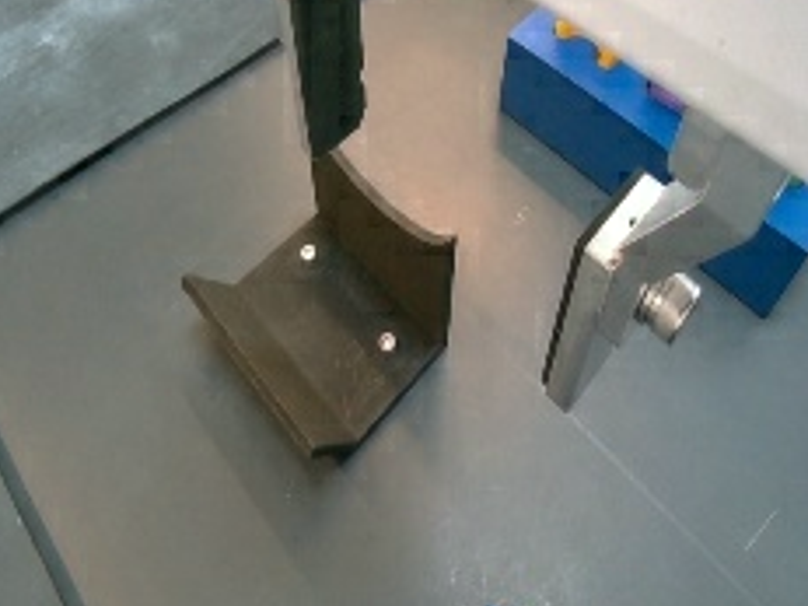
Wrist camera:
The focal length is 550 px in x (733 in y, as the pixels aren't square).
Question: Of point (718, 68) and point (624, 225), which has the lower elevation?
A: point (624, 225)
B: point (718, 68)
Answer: A

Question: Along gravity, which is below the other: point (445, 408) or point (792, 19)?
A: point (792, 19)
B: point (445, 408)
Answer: B

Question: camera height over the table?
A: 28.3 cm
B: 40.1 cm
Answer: A

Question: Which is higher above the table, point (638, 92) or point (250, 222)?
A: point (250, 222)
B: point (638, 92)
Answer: B

